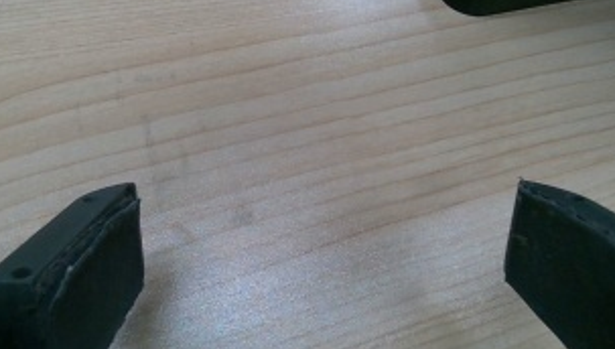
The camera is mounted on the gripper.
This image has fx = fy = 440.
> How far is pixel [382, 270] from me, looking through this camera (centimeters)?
Depth: 12 centimeters.
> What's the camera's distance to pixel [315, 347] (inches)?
4 inches from the camera.
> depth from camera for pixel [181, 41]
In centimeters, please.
I'd say 15 centimeters.
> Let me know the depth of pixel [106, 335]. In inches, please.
3 inches.
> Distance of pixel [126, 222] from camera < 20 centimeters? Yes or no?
yes
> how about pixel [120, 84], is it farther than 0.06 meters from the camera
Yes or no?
yes
